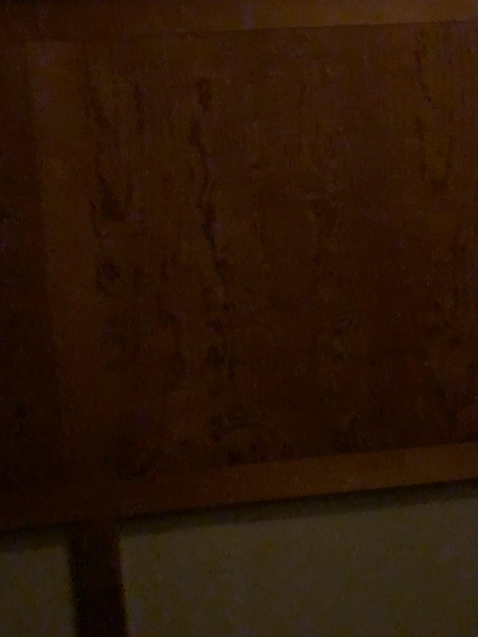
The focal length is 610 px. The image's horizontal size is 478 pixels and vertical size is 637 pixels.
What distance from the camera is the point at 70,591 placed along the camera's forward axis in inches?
61.8

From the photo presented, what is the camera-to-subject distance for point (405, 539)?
1672mm

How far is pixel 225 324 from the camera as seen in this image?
158 centimetres

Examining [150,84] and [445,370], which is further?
[445,370]

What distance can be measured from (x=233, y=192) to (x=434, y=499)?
3.24 feet

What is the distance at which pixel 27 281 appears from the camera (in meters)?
1.52

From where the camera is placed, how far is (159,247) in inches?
61.1

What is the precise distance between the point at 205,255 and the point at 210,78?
0.45 meters

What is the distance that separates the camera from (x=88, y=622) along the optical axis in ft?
5.12

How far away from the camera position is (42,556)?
157 cm

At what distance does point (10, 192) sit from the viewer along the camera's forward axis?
151cm

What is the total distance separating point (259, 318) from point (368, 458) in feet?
1.55

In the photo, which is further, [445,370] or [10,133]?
[445,370]

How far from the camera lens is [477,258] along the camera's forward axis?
1.64 meters

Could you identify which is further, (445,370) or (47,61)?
(445,370)

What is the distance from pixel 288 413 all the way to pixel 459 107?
93 cm

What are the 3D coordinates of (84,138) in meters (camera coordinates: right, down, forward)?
(-0.38, -0.45, 1.52)

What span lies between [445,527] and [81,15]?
5.37 feet

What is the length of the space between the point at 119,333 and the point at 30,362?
0.23 metres

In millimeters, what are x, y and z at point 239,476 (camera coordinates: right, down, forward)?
(2, 409, 1593)

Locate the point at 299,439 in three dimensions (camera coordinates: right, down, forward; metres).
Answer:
(0.16, 0.32, 1.61)
